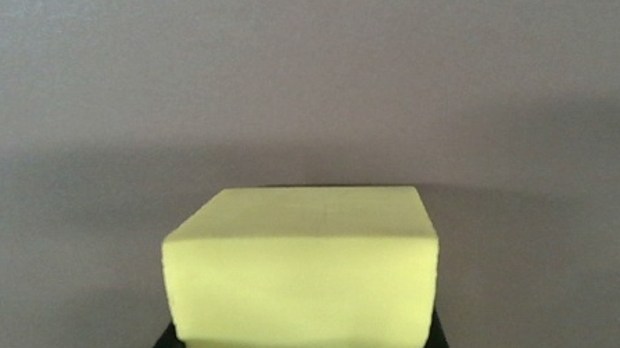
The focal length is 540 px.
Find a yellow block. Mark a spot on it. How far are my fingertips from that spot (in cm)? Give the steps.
Where the fingertips would meet: at (310, 338), depth ≈ 16.4 cm
Yellow block: at (301, 289), depth ≈ 11.9 cm
Ahead = object depth − fingertip depth = 11.9 − 16.4 = -4.5 cm
Right of the fingertips ≈ 0.1 cm
Down from the fingertips ≈ -2.8 cm
Distance = √(ahead² + right² + down²) = √((-4.5)² + 0.1² + (-2.8)²) = 5.3 cm
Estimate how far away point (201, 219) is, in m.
0.137
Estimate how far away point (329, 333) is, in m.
0.120
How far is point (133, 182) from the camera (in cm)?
19.3
